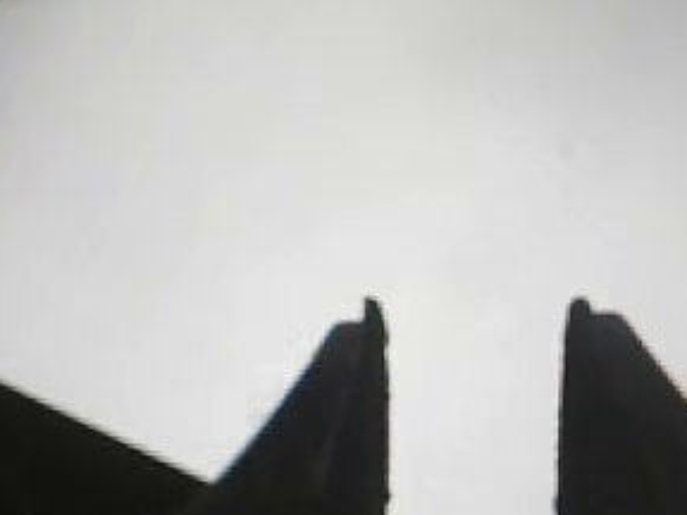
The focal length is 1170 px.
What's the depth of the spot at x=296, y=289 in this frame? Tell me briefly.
Close to 33.0 cm.
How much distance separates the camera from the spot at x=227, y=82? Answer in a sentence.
The depth is 32.5 cm.
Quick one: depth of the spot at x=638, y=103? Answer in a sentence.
It's 30.0 cm away.
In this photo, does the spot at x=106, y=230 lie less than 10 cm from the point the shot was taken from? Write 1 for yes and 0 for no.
0
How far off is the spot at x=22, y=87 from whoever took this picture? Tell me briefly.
Depth: 34.0 cm.
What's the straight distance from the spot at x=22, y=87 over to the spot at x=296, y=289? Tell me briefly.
About 9.6 cm.
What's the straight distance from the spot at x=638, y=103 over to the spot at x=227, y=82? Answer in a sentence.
That's roughly 11.2 cm.
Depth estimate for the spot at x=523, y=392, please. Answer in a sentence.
That's 32.0 cm.
